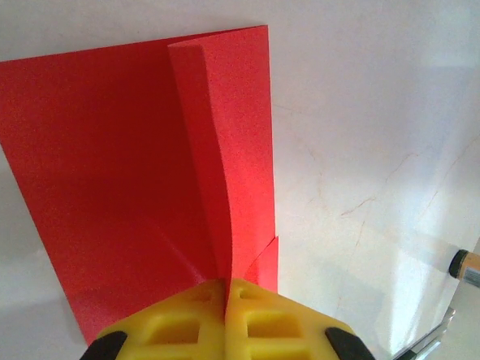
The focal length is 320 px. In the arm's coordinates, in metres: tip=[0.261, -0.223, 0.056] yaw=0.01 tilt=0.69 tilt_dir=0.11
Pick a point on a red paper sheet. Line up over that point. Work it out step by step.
Red paper sheet: pixel (137, 149)
Spot straight below the gripper: (163, 241)
Offset right in the image ≈ -0.006 m
Offset up in the image ≈ 0.037 m
Image right, in the arm's axes = (cos(yaw), sin(yaw)) = (cos(0.01), sin(0.01)) = (1.000, 0.010)
Image up, in the arm's axes = (-sin(yaw), cos(yaw)) = (-0.010, 1.000)
Move = offset right × image right + offset up × image up = -0.006 × (1.000, 0.010) + 0.037 × (-0.010, 1.000) = (-0.006, 0.037) m
Target = tip + move = (0.261, -0.223) + (-0.006, 0.037) = (0.255, -0.186) m
Distance to move = √((-0.006)² + 0.037²) = 0.037 m
Lined up already (within 0.02 m)? 0.037 ≥ 0.02, so no
